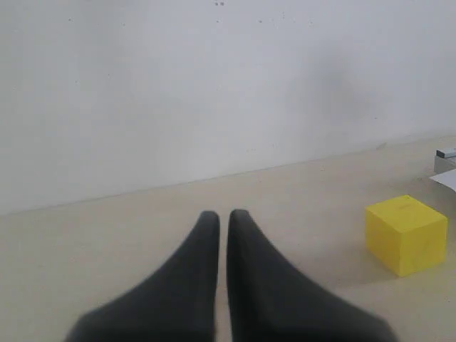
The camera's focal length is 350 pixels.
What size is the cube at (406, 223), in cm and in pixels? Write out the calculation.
True size ≈ 9.4 cm
Endpoints: (406, 195), (406, 275)
Size in pixels = 275 − 195 = 80 px
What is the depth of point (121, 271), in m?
0.467
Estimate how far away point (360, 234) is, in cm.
48.1
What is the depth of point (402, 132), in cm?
71.8
